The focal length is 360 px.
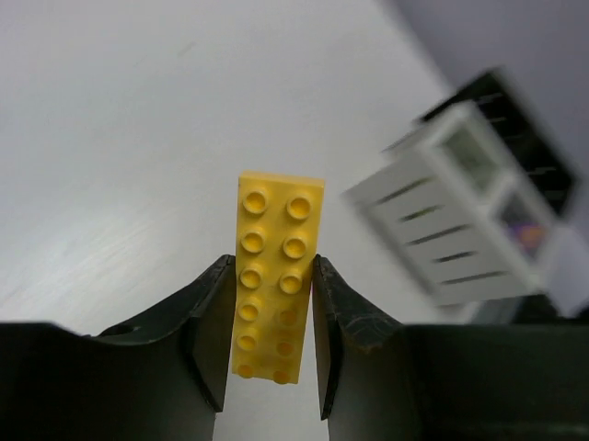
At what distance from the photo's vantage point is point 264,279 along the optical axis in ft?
0.479

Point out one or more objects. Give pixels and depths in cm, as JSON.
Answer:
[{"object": "yellow brick", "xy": [278, 220], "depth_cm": 13.7}]

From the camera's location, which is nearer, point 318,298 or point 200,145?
point 318,298

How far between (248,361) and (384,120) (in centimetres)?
47.8

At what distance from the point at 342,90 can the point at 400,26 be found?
0.814 ft

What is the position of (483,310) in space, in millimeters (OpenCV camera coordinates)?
(278, 123, 508)

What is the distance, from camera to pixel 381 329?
75 mm

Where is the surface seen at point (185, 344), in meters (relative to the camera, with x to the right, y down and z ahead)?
(-0.022, 0.025, 0.076)

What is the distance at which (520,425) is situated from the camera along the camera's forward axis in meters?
0.029

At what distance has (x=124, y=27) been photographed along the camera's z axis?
39.6 cm

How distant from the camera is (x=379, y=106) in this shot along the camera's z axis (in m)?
0.557

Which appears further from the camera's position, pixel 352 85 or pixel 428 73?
pixel 428 73

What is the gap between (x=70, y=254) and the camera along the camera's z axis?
0.996ft

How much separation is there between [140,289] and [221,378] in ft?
0.770

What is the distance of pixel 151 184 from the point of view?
35.5cm

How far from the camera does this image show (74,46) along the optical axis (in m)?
0.363

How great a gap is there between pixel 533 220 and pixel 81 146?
48.1 cm

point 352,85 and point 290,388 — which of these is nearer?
point 290,388
